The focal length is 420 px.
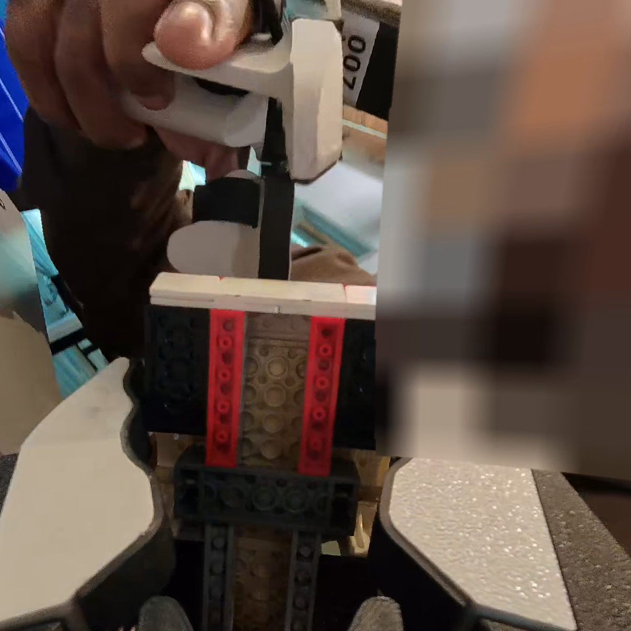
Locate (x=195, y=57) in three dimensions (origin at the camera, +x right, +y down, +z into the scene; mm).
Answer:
(-36, -70, 130)

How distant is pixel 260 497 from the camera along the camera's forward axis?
0.338 feet

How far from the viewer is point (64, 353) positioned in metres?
2.917

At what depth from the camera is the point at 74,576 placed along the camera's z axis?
0.054 m

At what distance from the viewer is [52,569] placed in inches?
2.14

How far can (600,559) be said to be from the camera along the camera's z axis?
2.60 inches

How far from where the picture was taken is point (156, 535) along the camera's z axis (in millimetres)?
63

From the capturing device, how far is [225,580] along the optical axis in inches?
4.05

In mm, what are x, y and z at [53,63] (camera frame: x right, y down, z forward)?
(-104, -95, 173)

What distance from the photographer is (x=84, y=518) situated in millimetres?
64

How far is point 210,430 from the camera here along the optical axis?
102 millimetres

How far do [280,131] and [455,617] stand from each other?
20.6 centimetres

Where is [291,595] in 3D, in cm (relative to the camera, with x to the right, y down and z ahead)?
(-0.7, 7.7, 10.3)
